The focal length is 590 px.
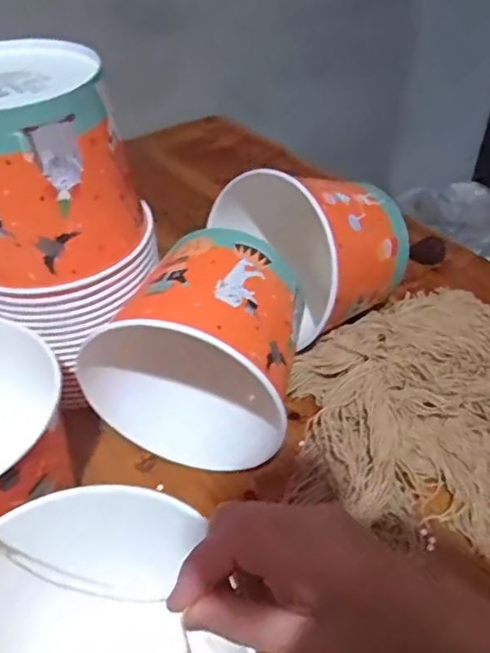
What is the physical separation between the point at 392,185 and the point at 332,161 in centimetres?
19.2

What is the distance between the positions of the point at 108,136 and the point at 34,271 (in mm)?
114

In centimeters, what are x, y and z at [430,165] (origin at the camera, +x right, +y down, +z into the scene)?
(51.5, -44.8, 165.4)

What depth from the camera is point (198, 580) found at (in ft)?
0.845

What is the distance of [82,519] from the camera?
331 millimetres

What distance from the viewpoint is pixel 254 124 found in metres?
1.777

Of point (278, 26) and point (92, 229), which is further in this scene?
point (278, 26)

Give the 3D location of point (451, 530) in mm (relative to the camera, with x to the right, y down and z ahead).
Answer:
(157, 156, 446)

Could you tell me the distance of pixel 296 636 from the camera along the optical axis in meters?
0.252

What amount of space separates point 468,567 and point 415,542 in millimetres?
41

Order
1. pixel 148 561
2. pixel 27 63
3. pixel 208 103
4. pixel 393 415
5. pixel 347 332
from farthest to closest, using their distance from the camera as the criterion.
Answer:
1. pixel 208 103
2. pixel 347 332
3. pixel 393 415
4. pixel 27 63
5. pixel 148 561

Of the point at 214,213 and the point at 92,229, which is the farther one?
the point at 214,213

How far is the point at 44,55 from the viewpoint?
0.445m

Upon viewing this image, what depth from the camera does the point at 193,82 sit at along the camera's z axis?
1679mm

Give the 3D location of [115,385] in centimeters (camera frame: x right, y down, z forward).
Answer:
(-10.7, 4.9, 49.1)

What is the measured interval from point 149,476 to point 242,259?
0.649 feet

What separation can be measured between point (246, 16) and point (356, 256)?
123.8 cm

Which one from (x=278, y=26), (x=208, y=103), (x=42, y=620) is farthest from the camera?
(x=208, y=103)

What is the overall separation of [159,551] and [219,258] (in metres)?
0.220

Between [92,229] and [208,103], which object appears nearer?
[92,229]

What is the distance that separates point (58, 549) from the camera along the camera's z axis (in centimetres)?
32.8

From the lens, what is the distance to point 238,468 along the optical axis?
1.607 feet

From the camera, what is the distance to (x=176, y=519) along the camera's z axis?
1.075ft
